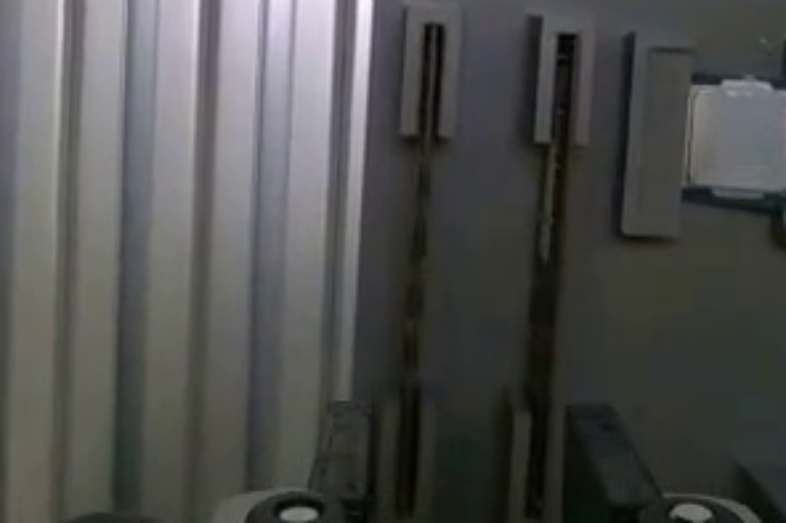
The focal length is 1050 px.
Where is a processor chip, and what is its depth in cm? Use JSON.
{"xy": [731, 142], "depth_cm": 29.7}
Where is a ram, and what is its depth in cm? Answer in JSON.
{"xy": [550, 232], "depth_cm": 30.3}
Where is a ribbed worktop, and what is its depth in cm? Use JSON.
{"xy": [25, 126], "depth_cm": 30.8}
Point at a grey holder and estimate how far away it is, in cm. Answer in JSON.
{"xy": [715, 362], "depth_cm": 30.8}
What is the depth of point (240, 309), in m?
0.312
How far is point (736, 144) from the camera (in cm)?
29.7
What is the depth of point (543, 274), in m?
0.304
